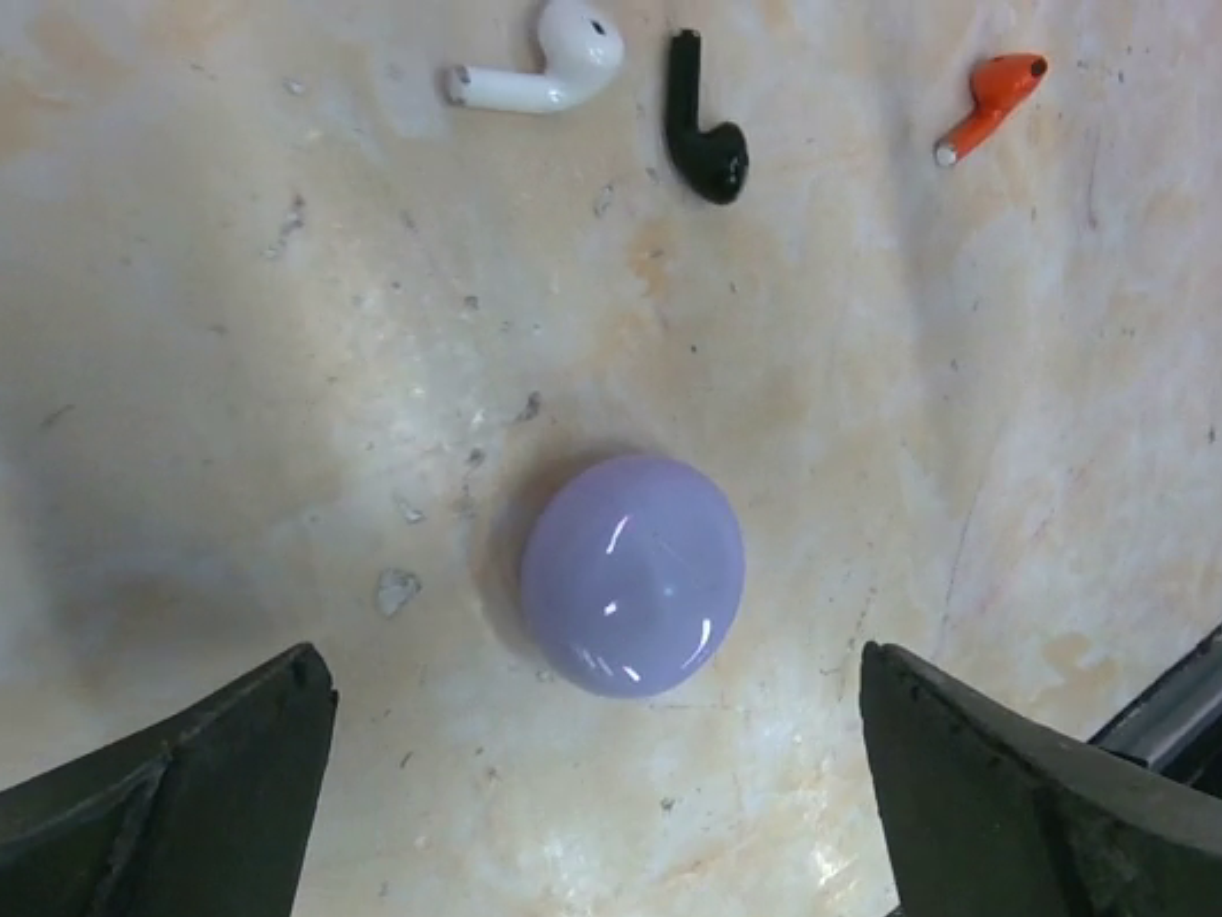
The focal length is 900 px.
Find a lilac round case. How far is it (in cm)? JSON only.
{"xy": [632, 573], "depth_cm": 17.0}
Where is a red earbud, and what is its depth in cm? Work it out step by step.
Location: (993, 104)
Edge pixels: (934, 152), (1028, 54)
Size in the image = √((1028 - 934)² + (152 - 54)²) = 136 px
True size ≈ 3.1 cm
Depth = focal length · true size / size in the image = 900 · 3.1 / 136 = 20.5 cm
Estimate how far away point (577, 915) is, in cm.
20.6
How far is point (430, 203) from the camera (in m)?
0.16
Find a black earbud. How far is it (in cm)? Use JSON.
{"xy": [708, 127], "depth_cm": 18.4}
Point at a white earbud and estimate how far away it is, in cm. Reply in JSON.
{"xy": [573, 74], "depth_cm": 15.7}
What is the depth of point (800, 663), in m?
0.23
